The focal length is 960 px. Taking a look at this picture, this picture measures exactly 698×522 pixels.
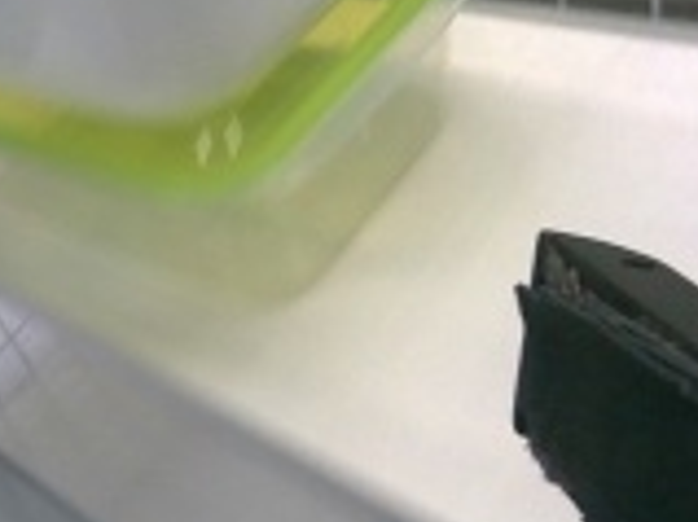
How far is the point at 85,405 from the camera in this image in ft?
1.52

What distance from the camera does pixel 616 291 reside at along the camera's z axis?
93mm

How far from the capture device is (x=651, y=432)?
3.33 inches

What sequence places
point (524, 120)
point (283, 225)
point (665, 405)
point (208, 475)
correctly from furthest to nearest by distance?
point (208, 475)
point (524, 120)
point (283, 225)
point (665, 405)

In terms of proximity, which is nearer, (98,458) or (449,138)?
(449,138)

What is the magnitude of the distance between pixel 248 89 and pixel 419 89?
0.186 feet

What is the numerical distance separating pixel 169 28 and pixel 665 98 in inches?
4.97

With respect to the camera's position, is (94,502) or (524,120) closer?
(524,120)

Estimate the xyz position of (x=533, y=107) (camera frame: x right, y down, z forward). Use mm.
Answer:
(45, -39, 255)

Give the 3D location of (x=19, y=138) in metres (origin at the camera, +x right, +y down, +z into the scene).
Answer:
(-0.074, -0.028, 0.205)

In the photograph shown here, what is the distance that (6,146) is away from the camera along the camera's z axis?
20.6cm

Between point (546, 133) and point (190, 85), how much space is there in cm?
9.6

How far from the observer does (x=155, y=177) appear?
0.606 feet

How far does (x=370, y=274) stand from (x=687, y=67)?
9.6cm

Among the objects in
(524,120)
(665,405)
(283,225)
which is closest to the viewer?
(665,405)

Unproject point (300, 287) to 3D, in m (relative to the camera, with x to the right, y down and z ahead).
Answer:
(-0.012, 0.006, 0.224)

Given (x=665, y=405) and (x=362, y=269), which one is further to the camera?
(x=362, y=269)

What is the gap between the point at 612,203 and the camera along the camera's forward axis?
0.23m

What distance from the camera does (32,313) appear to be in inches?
9.62

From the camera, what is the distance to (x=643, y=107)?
247 mm

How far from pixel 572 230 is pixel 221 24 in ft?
0.30

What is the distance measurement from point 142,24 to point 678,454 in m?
0.13

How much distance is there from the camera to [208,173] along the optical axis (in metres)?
0.18
